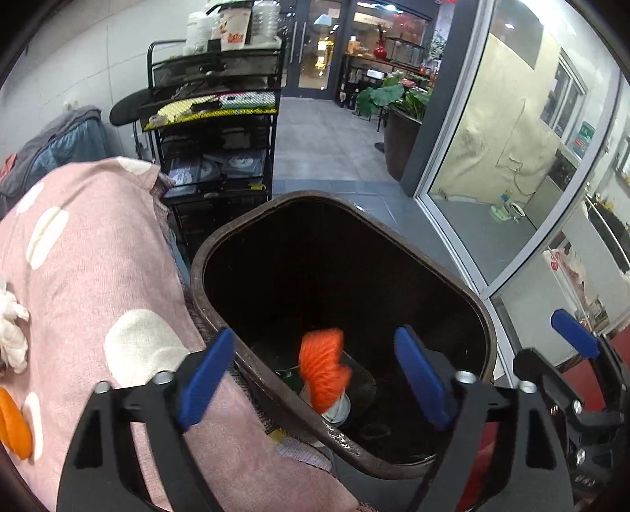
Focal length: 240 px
the spot at (x=402, y=218) observed depth	4.5 feet
farthest of the spot at (x=437, y=244) and the spot at (x=277, y=418)	the spot at (x=437, y=244)
the spot at (x=349, y=189) observed depth	5.0 feet
viewer distance to the spot at (x=194, y=405)	0.2 feet
